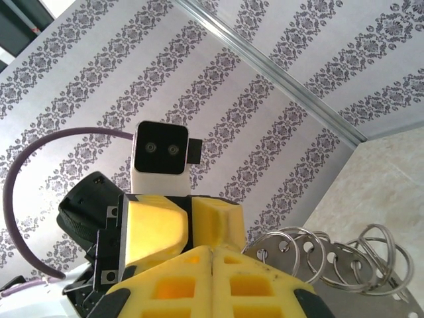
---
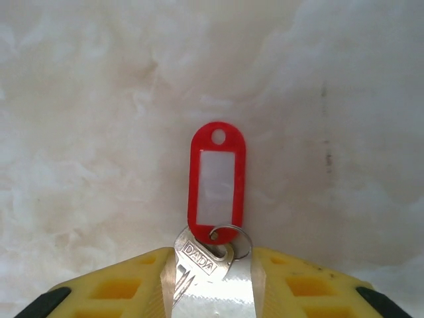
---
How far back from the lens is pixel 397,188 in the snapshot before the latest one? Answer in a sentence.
It's roughly 49.8 cm from the lens.
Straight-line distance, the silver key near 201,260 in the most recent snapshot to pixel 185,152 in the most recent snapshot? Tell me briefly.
About 4.6 cm.
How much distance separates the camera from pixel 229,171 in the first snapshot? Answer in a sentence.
It's roughly 77.7 cm from the lens.
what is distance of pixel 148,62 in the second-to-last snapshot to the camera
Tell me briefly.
Roughly 78.2 cm.
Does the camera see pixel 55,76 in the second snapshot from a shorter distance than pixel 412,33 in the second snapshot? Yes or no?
no
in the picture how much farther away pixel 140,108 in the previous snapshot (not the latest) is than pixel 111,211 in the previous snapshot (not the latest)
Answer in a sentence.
It's 56.5 cm farther away.
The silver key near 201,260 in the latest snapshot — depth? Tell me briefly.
Depth: 11.0 cm.
